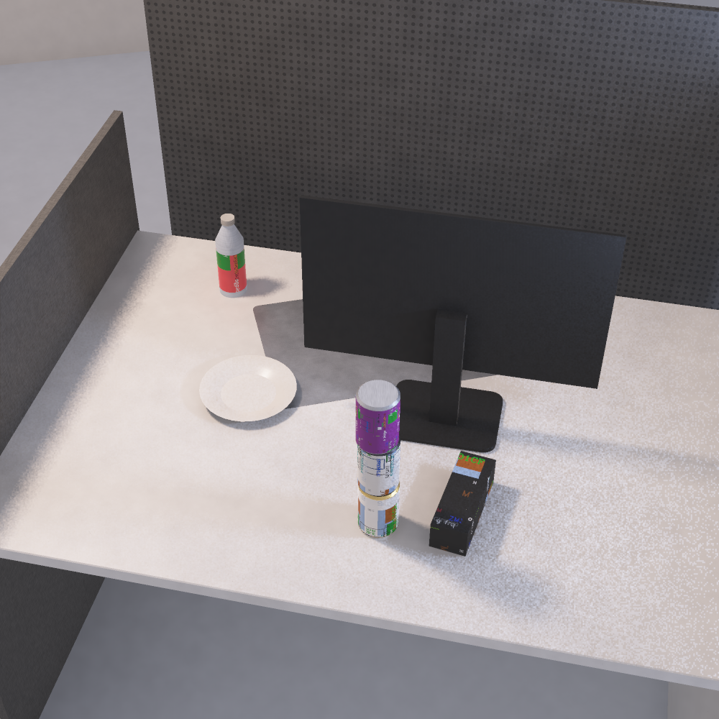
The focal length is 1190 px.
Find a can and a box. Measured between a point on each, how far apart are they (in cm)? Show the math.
Can: at (377, 416), depth ≈ 194.5 cm
Box: at (462, 503), depth ≈ 213.7 cm
Offset across the image ≈ 22.7 cm
Depth offset = 213.7 - 194.5 = 19.2 cm
Total distance = sqrt(offset across the image^2 + depth offset^2) = sqrt(22.7^2 + 19.2^2) = 29.7 cm
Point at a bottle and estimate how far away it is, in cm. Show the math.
Position in the image: (231, 259)
Edges: (216, 256), (243, 254)
Span in the image = sqrt((243 - 216)^2 + (256 - 254)^2) = 27 px
Actual span ≈ 6.0 cm
Distance from the camera = focal length * actual span / span in the image = 1190 * 6.0 / 27 = 264.4 cm
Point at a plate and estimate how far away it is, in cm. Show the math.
Position in the image: (247, 388)
Edges: (199, 388), (295, 388)
Span in the image = 295 - 199 = 96 px
Actual span ≈ 19.6 cm
Distance from the camera = focal length * actual span / span in the image = 1190 * 19.6 / 96 = 243.0 cm
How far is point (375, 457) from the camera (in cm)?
201.6
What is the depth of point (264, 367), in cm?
248.0
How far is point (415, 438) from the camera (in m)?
2.331
